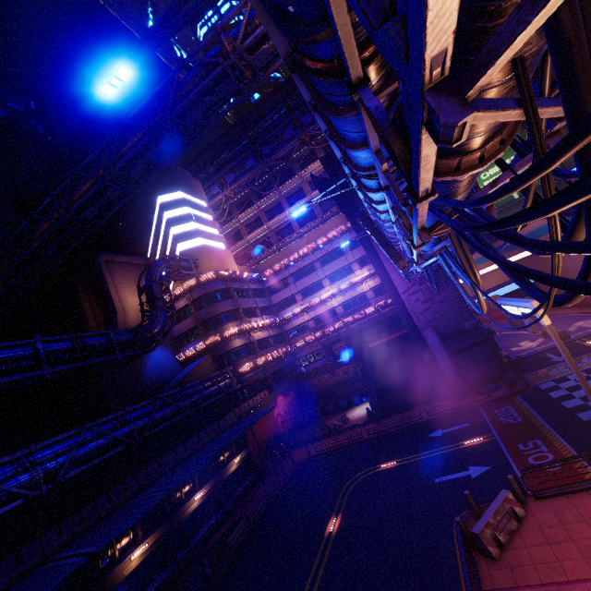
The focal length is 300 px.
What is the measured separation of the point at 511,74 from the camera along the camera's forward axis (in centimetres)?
266

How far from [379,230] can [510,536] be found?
12367 millimetres

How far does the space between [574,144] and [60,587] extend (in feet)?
75.3

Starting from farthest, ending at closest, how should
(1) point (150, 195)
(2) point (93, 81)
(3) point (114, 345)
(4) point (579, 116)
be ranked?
(2) point (93, 81) > (1) point (150, 195) > (3) point (114, 345) > (4) point (579, 116)

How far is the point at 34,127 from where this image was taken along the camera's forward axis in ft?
169

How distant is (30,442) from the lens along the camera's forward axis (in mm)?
29688

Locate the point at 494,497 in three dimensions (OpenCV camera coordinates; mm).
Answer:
(8928, 9053, 13258)

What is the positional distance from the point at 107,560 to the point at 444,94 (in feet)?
78.1

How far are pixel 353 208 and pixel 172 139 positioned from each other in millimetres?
20355

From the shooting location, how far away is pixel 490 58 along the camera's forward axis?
6.01 ft

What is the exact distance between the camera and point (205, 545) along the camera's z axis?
20422mm

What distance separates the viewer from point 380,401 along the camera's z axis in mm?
30281

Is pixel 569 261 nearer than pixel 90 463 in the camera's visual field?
No

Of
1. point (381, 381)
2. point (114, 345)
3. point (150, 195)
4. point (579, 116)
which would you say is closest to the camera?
point (579, 116)

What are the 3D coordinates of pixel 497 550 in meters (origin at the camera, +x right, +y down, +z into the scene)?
(7.11, 9.00, 10.41)

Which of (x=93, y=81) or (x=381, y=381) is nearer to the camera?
(x=381, y=381)

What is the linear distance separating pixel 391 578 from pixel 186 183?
154 ft

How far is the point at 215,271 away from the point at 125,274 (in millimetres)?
11127

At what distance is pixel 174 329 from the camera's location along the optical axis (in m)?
38.4

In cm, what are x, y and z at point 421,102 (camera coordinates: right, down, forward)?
(96, -147, 225)

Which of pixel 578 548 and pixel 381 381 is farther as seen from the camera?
pixel 381 381

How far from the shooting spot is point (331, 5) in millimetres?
3475

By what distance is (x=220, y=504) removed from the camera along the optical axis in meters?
23.1
